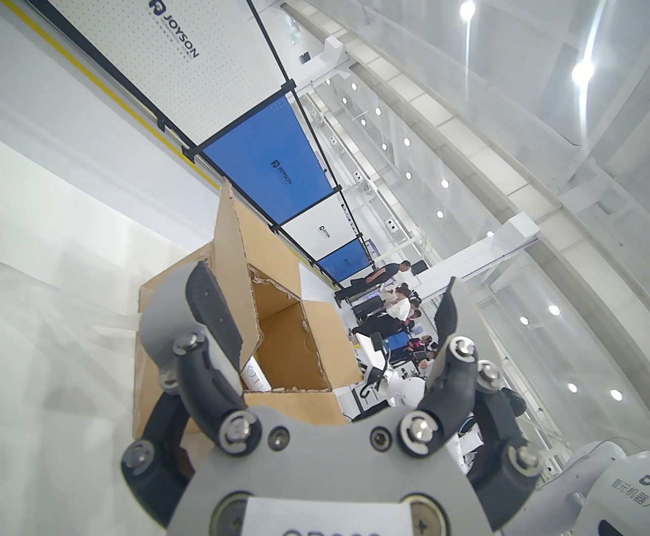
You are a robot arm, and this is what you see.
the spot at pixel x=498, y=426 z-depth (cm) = 7
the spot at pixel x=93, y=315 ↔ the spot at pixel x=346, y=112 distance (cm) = 788
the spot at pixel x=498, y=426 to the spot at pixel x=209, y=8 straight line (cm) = 248
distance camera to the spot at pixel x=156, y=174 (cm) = 169
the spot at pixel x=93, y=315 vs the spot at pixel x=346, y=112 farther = spot at pixel x=346, y=112
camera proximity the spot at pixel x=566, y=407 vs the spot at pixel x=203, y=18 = spot at pixel x=203, y=18
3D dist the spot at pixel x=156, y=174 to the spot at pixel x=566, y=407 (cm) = 778
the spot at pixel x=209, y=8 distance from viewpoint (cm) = 150
